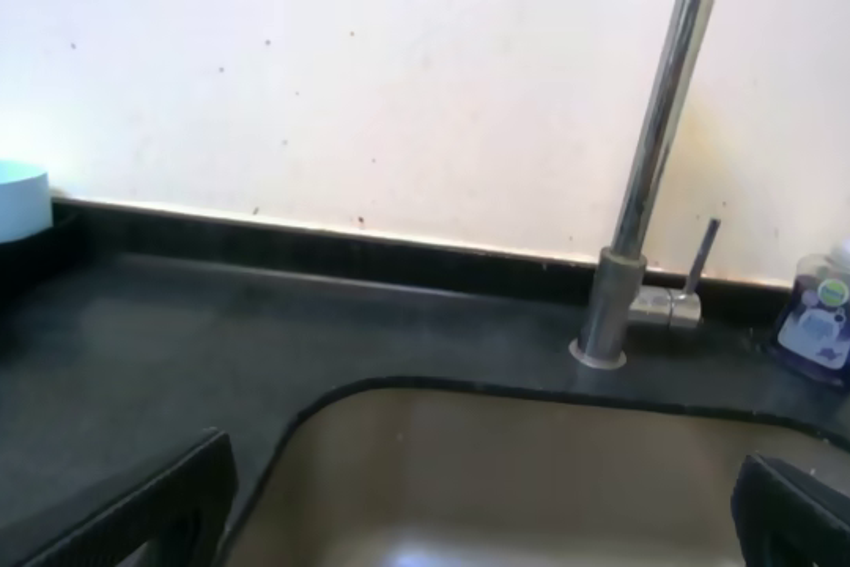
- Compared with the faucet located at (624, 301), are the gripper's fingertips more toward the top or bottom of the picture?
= Bottom
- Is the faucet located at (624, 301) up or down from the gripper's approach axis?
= Down
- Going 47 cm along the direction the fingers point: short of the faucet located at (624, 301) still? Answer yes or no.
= No
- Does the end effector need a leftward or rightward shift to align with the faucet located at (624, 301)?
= right
